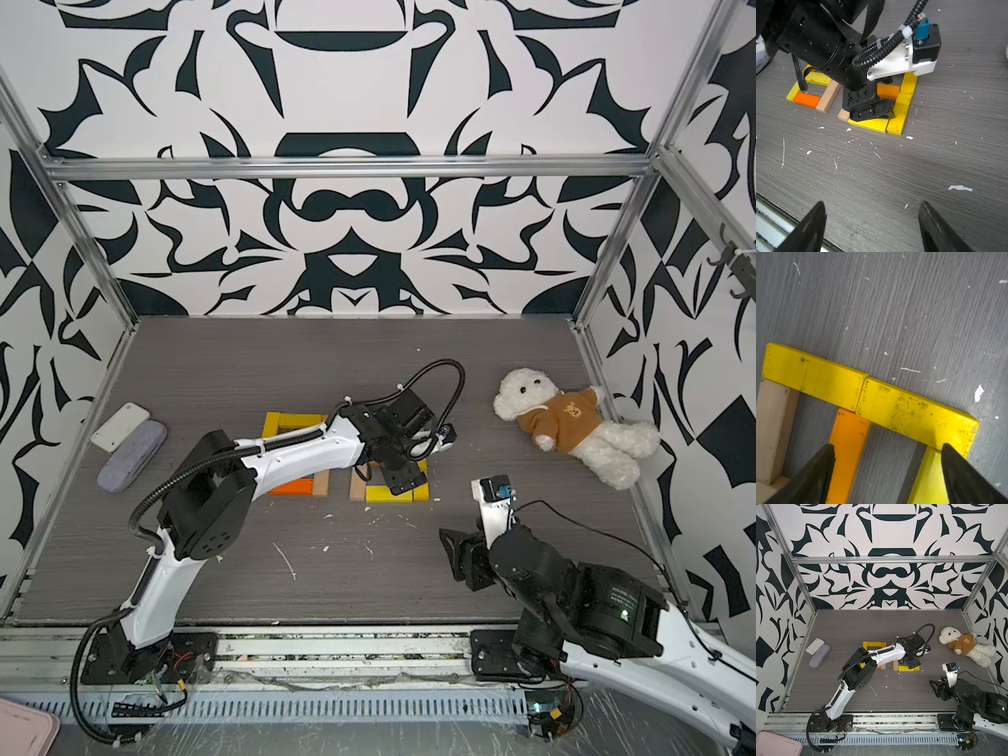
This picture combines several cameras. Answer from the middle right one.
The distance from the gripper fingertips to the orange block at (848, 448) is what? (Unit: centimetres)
3.6 cm
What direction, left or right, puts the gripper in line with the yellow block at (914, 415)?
right
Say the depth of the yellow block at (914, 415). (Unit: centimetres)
10.6 cm
